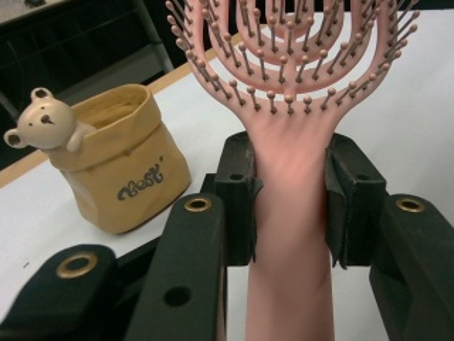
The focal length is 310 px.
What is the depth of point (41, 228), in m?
0.252
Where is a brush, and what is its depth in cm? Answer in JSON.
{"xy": [288, 107], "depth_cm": 9.6}
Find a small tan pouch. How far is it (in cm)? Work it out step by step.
Location: (121, 166)
Endpoints: (68, 183), (153, 95)
Span in pixels = √((153 − 68)² + (183 − 95)²) = 122 px
Real span ≈ 7.8 cm
Depth = focal length × real span / span in pixels = 310 × 7.8 / 122 = 19.8 cm
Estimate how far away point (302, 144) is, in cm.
9.6
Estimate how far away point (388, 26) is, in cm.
9.3
